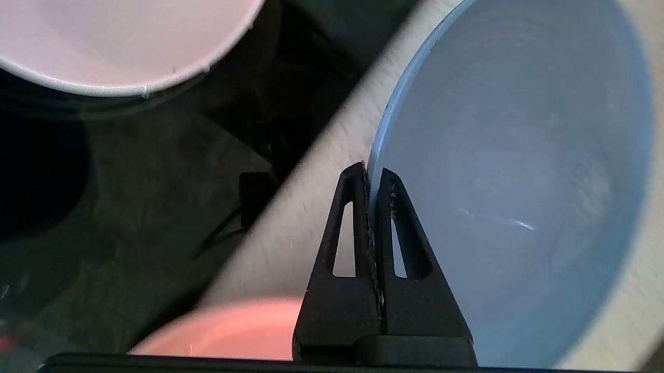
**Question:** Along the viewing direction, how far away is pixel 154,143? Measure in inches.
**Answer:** 7.3 inches

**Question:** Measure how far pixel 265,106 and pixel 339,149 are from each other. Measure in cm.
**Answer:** 4.9 centimetres

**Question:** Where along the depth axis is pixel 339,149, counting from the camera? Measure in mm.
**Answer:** 199 millimetres

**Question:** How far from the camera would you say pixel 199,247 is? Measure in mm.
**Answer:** 195 millimetres

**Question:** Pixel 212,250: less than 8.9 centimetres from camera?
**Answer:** nope

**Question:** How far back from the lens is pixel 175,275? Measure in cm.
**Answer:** 19.4 centimetres

